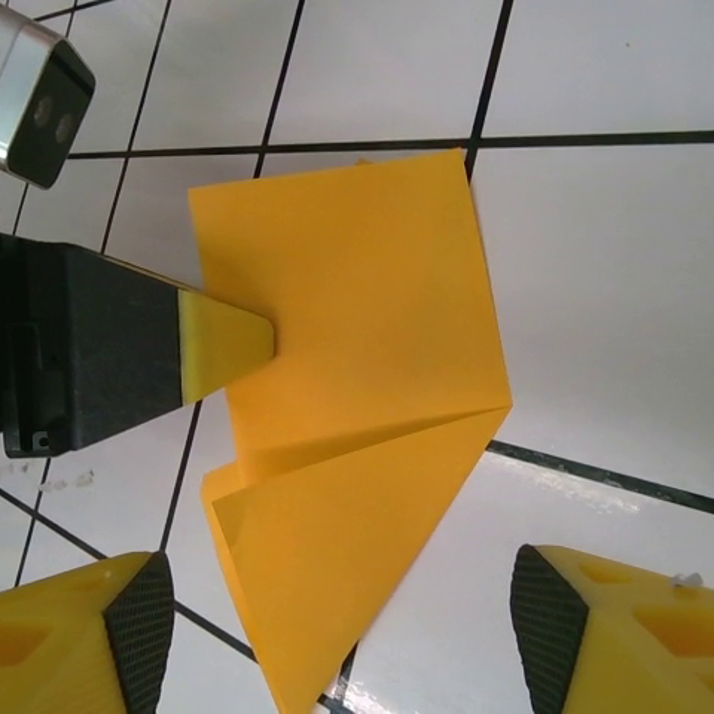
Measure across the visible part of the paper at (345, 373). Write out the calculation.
Real size ≈ 15.5 cm
Endpoints: (316, 173), (379, 607)
Apparent size = sqrt((379 - 316)^2 + (607 - 173)^2) = 439 px
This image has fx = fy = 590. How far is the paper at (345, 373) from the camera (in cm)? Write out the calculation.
Depth = focal length * real size / apparent size = 590 * 15.5 / 439 = 20.8 cm
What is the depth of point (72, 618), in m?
0.07
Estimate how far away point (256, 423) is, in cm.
21.0
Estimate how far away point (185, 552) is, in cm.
24.8
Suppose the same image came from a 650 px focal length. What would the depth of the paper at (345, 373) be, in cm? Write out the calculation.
Depth = focal length * real size / apparent size = 650 * 15.5 / 439 = 22.9 cm
